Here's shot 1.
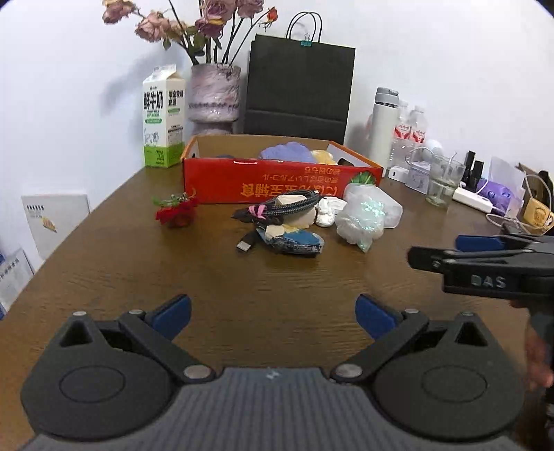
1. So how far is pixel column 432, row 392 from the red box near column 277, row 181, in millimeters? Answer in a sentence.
It's about 353 millimetres.
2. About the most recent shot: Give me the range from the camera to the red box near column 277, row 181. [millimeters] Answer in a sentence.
Its depth is about 377 millimetres.
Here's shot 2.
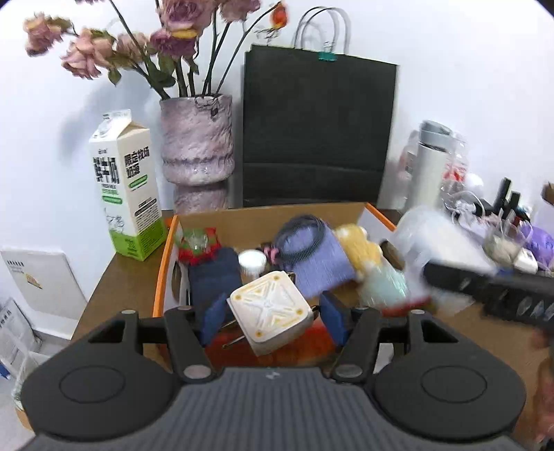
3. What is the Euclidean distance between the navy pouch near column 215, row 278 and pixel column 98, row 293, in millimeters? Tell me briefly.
Close to 189 millimetres.
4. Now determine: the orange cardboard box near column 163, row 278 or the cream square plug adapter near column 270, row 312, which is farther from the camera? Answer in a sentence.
The orange cardboard box is the more distant one.
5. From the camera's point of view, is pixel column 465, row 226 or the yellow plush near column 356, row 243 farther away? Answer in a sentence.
It's pixel column 465, row 226.
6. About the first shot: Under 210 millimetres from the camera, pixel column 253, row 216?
No
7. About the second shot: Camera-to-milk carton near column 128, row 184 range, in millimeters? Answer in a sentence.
The depth is 318 millimetres.
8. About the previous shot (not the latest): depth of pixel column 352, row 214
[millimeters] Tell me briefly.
Depth: 304 millimetres.
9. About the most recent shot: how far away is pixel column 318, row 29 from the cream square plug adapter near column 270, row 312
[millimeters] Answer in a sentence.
They're about 510 millimetres apart.
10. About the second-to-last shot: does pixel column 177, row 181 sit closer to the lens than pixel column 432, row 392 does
No
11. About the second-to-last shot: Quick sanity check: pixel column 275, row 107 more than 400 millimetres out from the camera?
Yes
